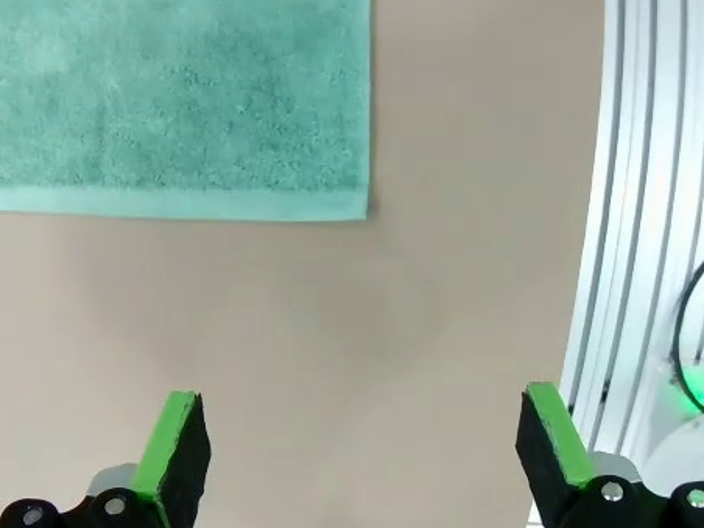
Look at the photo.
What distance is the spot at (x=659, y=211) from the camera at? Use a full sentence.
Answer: The scene depth at the spot at (x=659, y=211) is 43.7 cm.
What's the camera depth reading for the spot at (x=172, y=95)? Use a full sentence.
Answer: In this image, the depth of the spot at (x=172, y=95) is roughly 33.5 cm.
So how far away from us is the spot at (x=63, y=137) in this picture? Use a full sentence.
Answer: Judging by eye, the spot at (x=63, y=137) is 35.2 cm from the camera.
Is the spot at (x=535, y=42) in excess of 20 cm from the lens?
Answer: Yes
